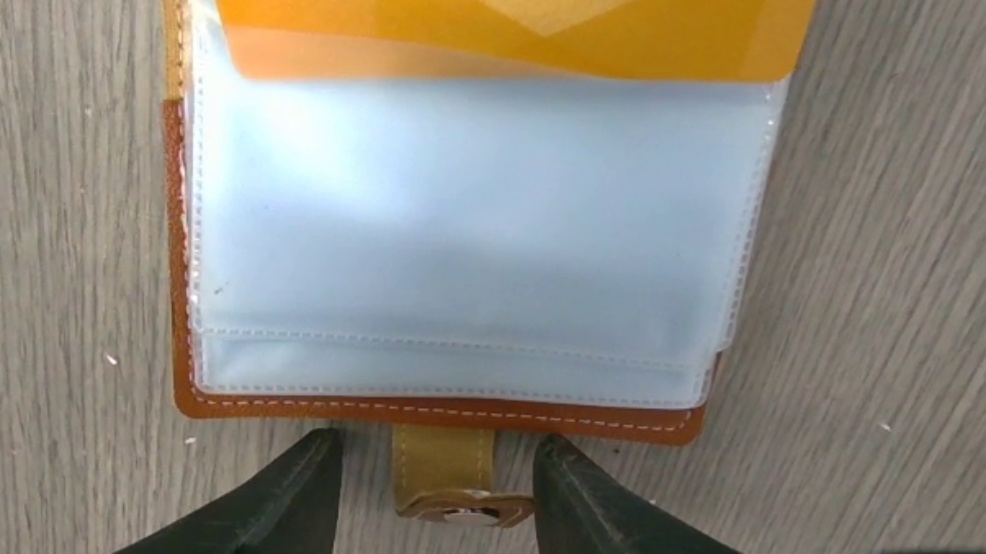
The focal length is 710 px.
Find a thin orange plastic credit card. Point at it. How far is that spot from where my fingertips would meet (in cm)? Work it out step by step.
Where the fingertips would meet: pixel (431, 447), depth ~ 14.9 cm
Thin orange plastic credit card: pixel (326, 18), depth ~ 9.8 cm
Ahead = object depth - fingertip depth = 9.8 - 14.9 = -5.1 cm
Right of the fingertips ~ -1.4 cm
Down from the fingertips ~ -6.6 cm
Distance = sqrt(ahead**2 + right**2 + down**2) = sqrt((-5.1)**2 + (-1.4)**2 + (-6.6)**2) = 8.5 cm
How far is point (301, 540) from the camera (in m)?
0.108
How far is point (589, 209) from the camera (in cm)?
11.4
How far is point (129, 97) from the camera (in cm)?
12.2
